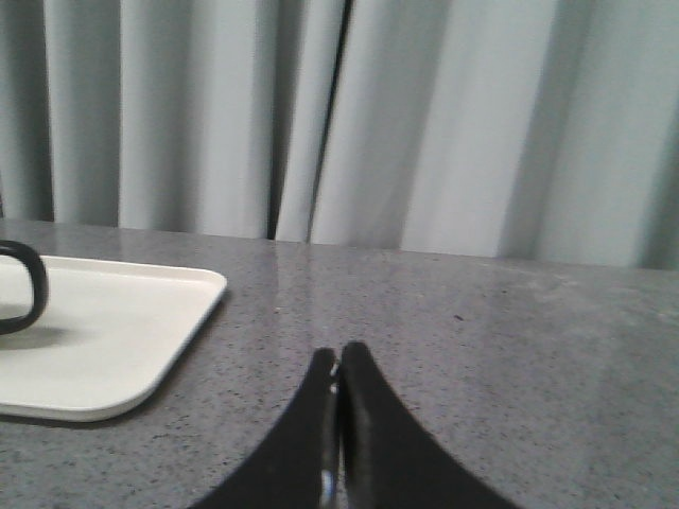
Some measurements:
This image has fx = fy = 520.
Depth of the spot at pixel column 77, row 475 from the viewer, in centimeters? 25.9
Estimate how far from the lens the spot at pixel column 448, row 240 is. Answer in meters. 0.656
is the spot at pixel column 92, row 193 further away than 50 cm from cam yes
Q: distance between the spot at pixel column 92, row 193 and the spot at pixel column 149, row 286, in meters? 0.271
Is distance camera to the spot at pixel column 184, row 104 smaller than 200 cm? yes
